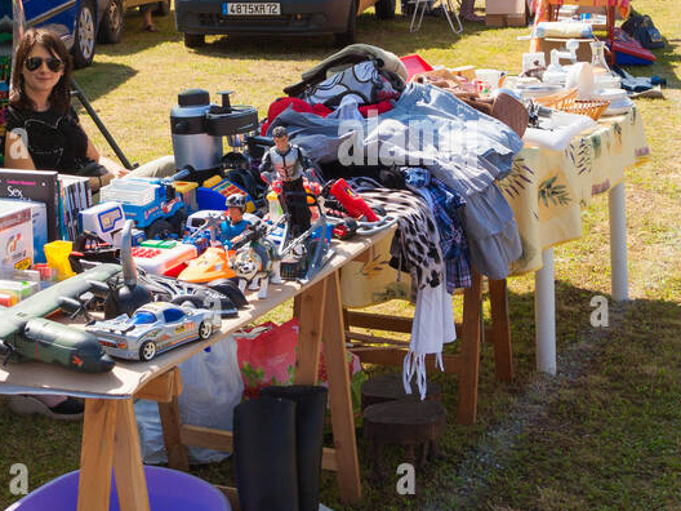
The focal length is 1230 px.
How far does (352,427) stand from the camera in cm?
422

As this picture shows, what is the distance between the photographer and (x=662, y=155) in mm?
8970

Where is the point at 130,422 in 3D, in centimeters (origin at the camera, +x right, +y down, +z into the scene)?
(-51, 41, 306)

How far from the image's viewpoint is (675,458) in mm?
4598

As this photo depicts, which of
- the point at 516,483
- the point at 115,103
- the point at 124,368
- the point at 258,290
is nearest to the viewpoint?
the point at 124,368

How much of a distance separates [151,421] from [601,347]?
2117 mm

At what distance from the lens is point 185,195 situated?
159 inches

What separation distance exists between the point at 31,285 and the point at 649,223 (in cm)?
497

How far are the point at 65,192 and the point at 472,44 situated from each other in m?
10.8

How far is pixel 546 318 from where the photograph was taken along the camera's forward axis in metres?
5.35

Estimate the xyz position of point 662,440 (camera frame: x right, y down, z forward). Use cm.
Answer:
(125, 72, 475)

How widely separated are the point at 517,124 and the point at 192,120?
1542 millimetres

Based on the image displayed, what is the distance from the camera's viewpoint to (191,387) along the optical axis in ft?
15.1

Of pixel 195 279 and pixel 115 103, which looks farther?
pixel 115 103

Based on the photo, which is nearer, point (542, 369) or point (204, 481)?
point (204, 481)

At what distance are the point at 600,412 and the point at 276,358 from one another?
4.47 feet

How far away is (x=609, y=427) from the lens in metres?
4.86

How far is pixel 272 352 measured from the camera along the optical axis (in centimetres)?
464

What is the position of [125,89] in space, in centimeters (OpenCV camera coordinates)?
(-193, -150, 1119)

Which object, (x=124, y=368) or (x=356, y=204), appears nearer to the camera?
(x=124, y=368)

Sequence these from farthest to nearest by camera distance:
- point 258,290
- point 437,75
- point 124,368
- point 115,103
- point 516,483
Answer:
1. point 115,103
2. point 437,75
3. point 516,483
4. point 258,290
5. point 124,368

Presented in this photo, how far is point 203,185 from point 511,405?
174 centimetres

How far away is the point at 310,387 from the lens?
13.0 ft
